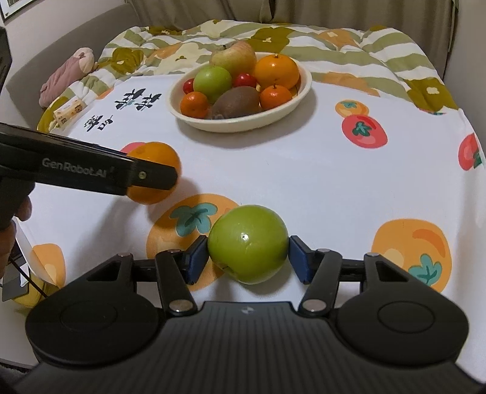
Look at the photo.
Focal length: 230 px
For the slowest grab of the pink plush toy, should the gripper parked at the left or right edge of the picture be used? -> Right.
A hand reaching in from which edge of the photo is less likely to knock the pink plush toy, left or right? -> Right.
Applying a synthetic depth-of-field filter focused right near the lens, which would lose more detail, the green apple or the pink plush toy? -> The pink plush toy.
